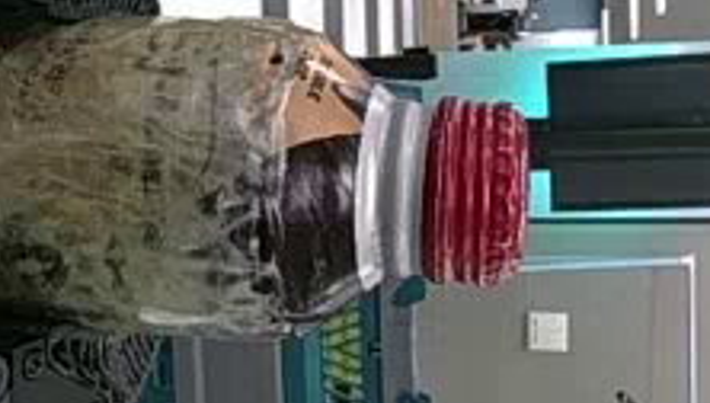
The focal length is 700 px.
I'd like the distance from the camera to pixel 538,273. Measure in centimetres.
roughly 224.5 cm

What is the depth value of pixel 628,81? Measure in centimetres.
roughly 147.0 cm

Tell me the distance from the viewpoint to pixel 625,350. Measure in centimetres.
roughly 219.2 cm

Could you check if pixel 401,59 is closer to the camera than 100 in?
yes

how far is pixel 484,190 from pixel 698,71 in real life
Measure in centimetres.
roughly 152.0 cm

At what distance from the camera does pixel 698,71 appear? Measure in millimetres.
roughly 1440 mm

